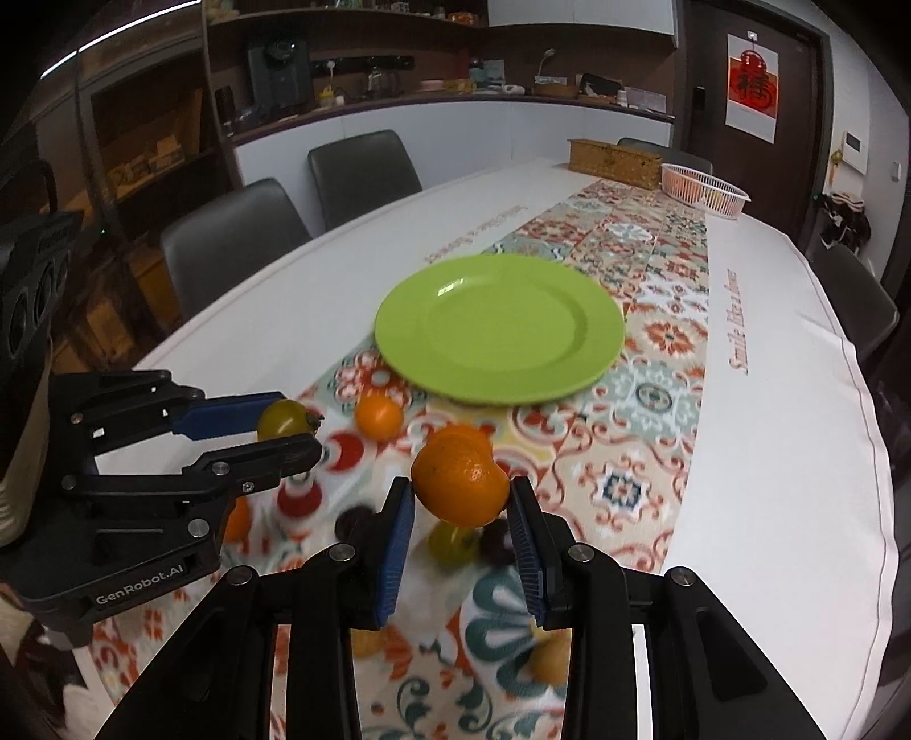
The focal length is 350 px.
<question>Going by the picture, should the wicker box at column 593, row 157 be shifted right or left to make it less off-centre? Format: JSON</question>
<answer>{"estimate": "left"}</answer>
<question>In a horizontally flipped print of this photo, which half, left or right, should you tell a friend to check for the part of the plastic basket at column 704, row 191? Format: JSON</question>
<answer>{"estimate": "left"}</answer>
